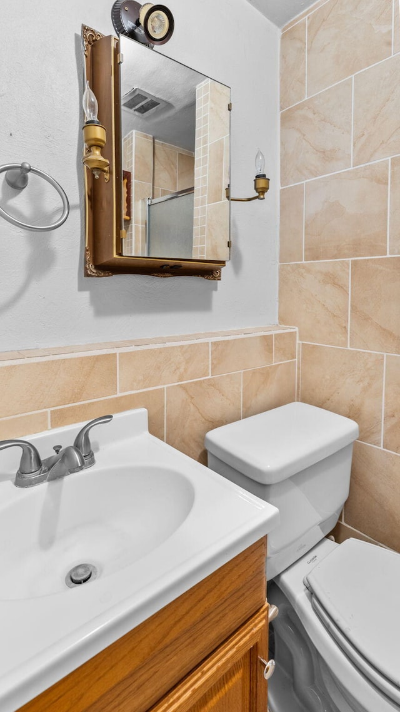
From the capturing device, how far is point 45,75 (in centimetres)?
82

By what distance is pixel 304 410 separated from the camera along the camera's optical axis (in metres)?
1.25

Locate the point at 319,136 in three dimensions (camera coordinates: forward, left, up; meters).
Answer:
(1.25, -0.40, 0.73)

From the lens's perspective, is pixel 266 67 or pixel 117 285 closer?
pixel 117 285

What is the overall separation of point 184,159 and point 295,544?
1087mm

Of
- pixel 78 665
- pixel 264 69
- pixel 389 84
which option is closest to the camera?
pixel 78 665

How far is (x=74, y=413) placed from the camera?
2.81ft

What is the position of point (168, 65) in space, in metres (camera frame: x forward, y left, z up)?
(0.97, 0.08, 0.75)

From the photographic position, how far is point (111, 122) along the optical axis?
87 centimetres

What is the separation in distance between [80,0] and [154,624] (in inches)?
48.9

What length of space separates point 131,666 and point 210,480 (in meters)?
0.31

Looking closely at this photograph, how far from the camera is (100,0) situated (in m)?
0.89

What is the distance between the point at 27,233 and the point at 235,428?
73 centimetres

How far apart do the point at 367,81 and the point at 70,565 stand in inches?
57.7

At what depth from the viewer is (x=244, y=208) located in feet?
4.14

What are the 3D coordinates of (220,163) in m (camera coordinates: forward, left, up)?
(1.11, -0.06, 0.57)

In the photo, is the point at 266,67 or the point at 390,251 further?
the point at 266,67

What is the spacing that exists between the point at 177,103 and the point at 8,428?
0.91m

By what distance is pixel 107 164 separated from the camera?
0.80m

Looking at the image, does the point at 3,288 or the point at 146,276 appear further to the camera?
the point at 146,276

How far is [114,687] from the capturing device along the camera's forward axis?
1.50ft

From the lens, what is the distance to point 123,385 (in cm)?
92

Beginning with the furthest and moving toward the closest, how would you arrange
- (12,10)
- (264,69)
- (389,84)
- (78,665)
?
(264,69)
(389,84)
(12,10)
(78,665)
